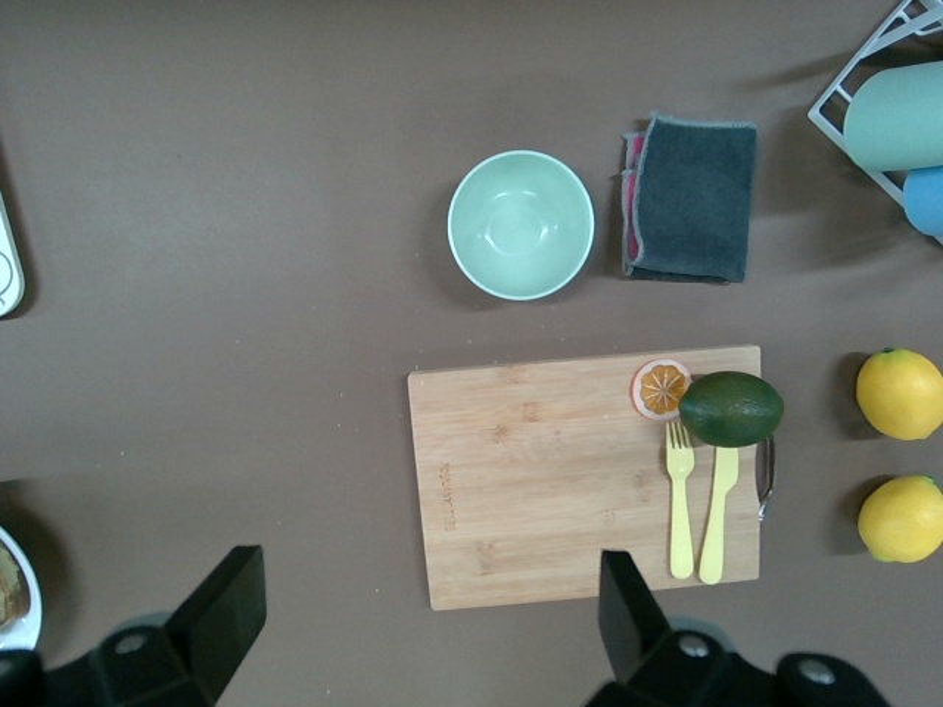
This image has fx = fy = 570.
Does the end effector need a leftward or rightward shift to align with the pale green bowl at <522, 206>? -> right
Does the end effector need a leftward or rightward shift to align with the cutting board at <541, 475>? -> right
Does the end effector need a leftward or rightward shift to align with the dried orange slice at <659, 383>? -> right
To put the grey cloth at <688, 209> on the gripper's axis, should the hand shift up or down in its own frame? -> up
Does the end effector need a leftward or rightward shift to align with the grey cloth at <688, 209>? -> right
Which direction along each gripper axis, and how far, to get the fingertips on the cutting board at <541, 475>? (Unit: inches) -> 3.0 in right; 3.8 in down; 14.4 in forward
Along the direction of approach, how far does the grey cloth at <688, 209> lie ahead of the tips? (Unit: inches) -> 14.0 in
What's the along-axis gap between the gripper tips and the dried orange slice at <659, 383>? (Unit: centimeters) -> 35.9 cm
